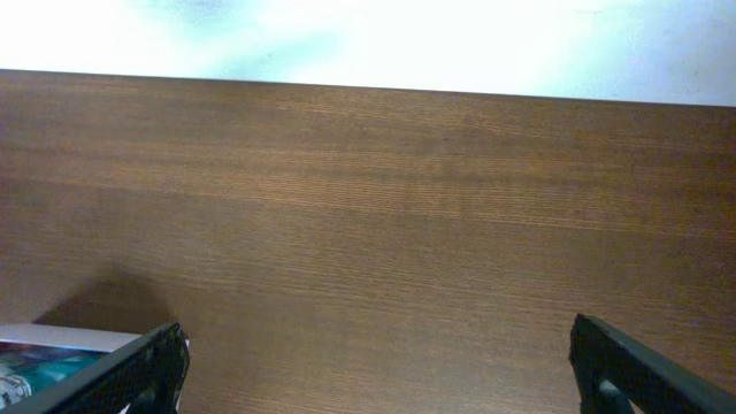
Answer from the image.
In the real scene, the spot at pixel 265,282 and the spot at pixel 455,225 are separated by 21.3 cm, point to point.
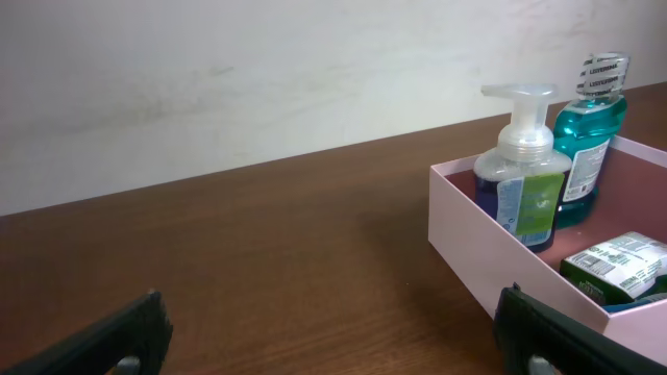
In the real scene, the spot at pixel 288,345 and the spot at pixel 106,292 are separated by 23.2 cm, point to point.
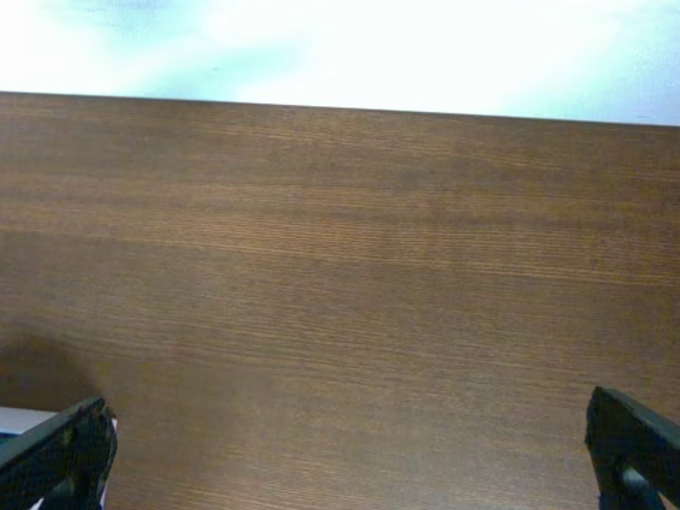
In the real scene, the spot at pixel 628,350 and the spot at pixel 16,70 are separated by 61.3 cm, point to point.
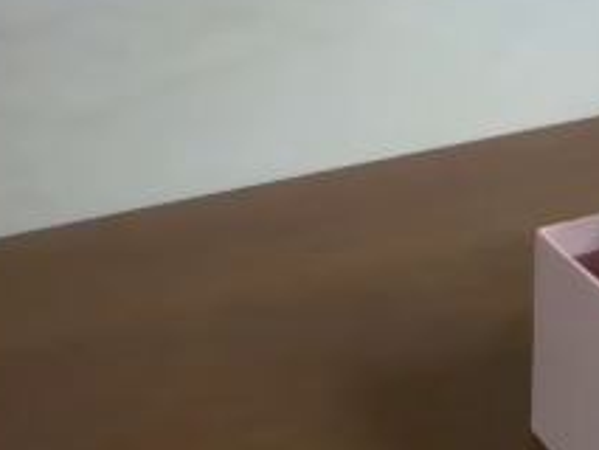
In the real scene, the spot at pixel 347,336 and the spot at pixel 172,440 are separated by 10.7 cm, point to point.
